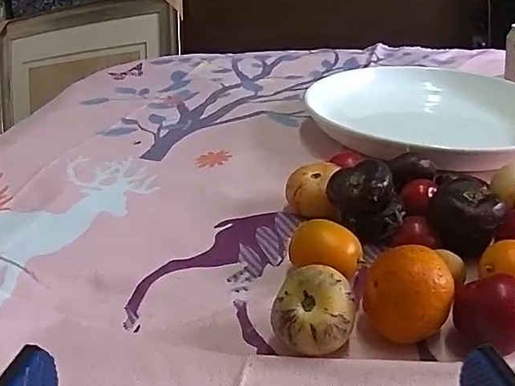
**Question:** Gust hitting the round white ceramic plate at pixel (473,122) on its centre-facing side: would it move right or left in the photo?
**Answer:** Right.

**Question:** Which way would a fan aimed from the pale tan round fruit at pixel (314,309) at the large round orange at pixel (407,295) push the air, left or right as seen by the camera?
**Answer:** Right.

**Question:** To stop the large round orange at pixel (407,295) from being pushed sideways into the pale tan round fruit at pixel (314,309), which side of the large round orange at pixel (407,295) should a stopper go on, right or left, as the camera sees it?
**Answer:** Left.

